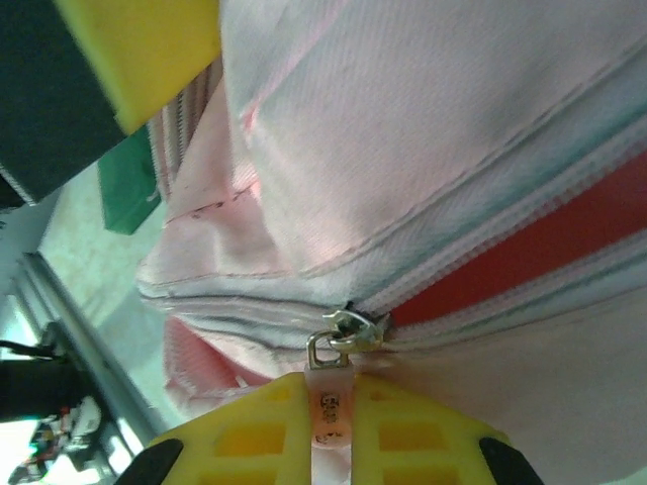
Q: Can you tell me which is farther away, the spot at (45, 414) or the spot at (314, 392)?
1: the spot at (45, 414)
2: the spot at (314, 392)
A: 1: the spot at (45, 414)
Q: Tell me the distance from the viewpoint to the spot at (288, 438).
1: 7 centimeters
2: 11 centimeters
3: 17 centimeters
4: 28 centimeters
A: 1: 7 centimeters
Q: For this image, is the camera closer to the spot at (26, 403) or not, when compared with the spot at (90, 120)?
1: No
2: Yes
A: 1: No
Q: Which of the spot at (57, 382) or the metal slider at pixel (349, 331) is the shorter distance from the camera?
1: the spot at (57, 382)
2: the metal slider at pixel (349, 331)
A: 2: the metal slider at pixel (349, 331)
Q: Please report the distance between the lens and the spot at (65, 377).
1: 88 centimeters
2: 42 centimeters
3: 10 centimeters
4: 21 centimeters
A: 2: 42 centimeters
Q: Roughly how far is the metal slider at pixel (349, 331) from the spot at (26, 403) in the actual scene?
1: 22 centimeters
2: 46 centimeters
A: 2: 46 centimeters
